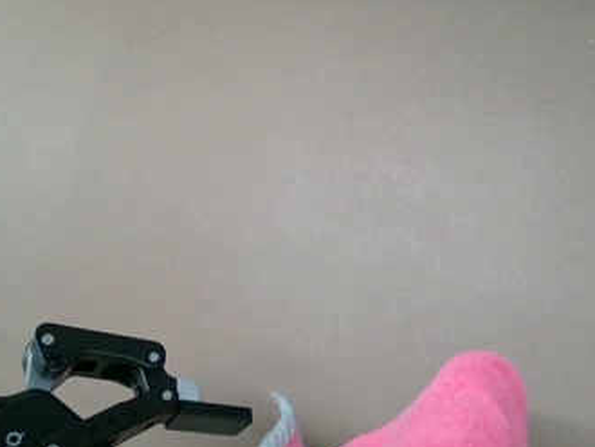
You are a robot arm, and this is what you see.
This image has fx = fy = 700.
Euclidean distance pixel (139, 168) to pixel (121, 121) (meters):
0.046
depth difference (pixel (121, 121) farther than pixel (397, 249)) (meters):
0.090
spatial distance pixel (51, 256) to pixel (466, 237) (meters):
0.341
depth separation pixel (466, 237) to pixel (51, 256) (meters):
0.100
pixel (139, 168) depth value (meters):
0.578
